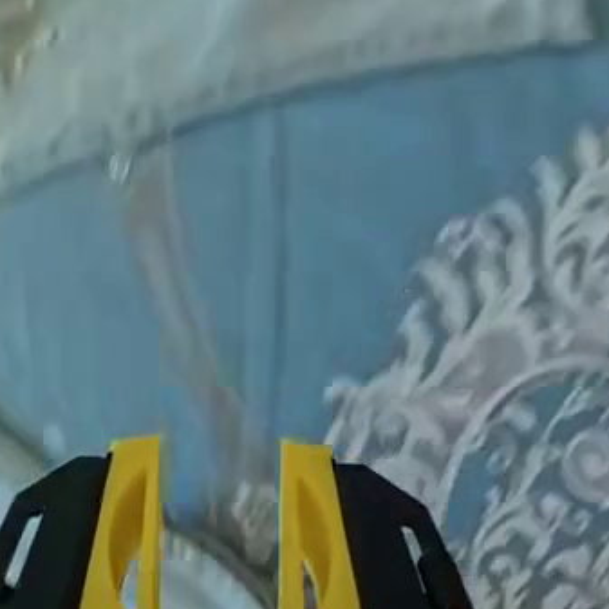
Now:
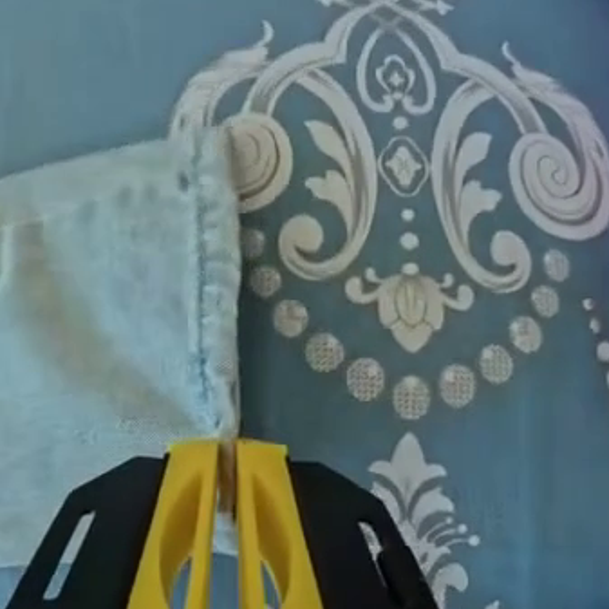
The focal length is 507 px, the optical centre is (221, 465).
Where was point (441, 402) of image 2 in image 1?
out of view
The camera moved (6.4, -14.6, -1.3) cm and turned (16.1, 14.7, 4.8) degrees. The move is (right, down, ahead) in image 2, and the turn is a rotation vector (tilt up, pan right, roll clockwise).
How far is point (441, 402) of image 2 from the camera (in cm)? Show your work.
Match in image 1: out of view, so can't triangulate
Depth ≈ 19.1 cm
